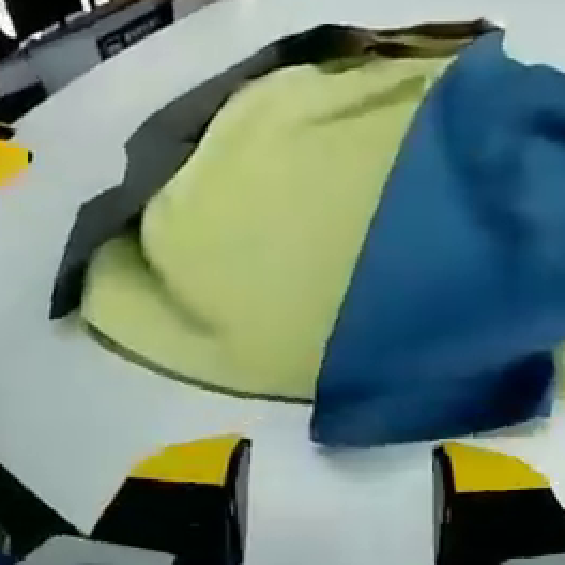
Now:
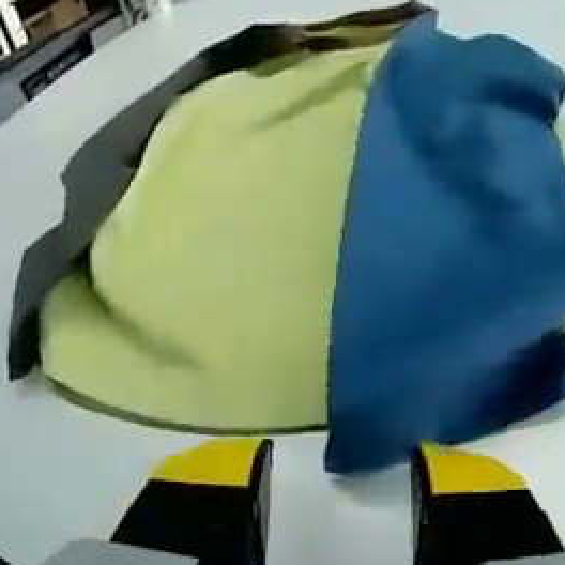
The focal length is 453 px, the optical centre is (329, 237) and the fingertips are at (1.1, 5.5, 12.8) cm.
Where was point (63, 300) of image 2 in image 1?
[110, 256]
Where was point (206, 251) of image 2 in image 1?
[246, 233]
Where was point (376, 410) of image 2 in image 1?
[363, 398]
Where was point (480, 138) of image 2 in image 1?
[516, 165]
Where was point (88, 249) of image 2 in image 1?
[140, 214]
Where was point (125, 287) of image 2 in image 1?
[168, 254]
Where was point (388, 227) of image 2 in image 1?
[410, 237]
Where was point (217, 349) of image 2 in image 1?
[238, 321]
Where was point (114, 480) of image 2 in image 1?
[131, 426]
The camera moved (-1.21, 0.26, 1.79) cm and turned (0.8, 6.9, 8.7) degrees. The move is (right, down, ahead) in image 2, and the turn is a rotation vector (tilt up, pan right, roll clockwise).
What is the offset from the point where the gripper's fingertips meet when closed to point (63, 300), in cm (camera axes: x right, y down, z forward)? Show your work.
Same point in image 1: (110, 256)
Lens distortion: too large to triangulate
Depth ≈ 20.7 cm
Right of the camera ≈ -14.0 cm
Down from the camera ≈ 3.3 cm
From the fingertips = (right, down, depth) − fingertips = (-14.0, 3.3, 20.7) − (1.1, 5.5, 12.8) = (-15.1, -2.2, 7.9) cm
Would closing now pinch that exact spot? no
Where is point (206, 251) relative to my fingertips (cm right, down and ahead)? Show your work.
Same point in image 1: (246, 233)
Lens distortion: too large to triangulate
Depth ≈ 22.0 cm
Right of the camera = (x − centre x) × depth ÷ focal length = (206 − 329) × 22.0 ÷ 453 = -6.0 cm
Down from the camera = (y − centre y) × depth ÷ focal length = (251 − 237) × 22.0 ÷ 453 = 0.7 cm
From the fingertips = (right, down, depth) − fingertips = (-6.0, 0.7, 22.0) − (1.1, 5.5, 12.8) = (-7.1, -4.8, 9.2) cm
Would closing now pinch that exact spot? no
